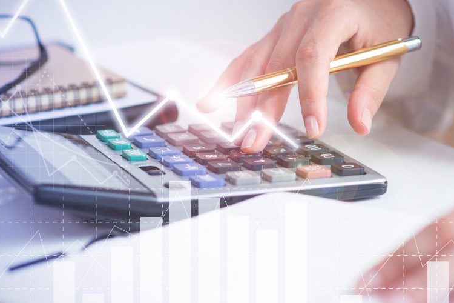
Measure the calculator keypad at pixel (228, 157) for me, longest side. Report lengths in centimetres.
Estimated 14.0 centimetres.
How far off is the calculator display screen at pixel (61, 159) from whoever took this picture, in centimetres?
It's about 44.5 centimetres away.
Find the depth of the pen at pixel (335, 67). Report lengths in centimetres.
It's roughly 52.7 centimetres from the lens.
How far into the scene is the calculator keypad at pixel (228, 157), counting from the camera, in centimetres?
Its depth is about 47.3 centimetres.
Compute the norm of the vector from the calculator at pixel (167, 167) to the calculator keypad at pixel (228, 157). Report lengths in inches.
About 1.3 inches apart.
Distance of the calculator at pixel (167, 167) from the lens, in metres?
Close to 0.460 metres.
